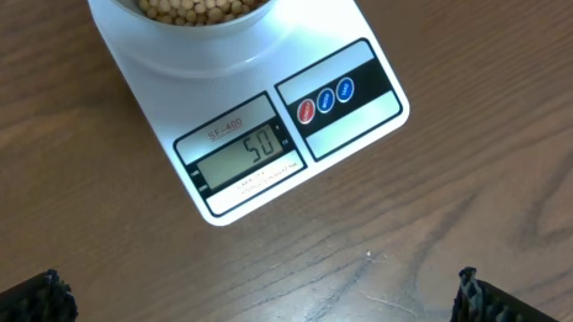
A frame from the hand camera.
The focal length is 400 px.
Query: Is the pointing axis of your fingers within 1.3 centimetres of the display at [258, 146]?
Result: No.
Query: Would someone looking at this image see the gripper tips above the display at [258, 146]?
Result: No.
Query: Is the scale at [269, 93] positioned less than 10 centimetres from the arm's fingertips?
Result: No.
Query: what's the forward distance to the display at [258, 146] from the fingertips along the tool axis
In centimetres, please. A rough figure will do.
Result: 16 centimetres.
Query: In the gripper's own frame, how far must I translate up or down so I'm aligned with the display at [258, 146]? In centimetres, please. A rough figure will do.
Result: Down by 3 centimetres.
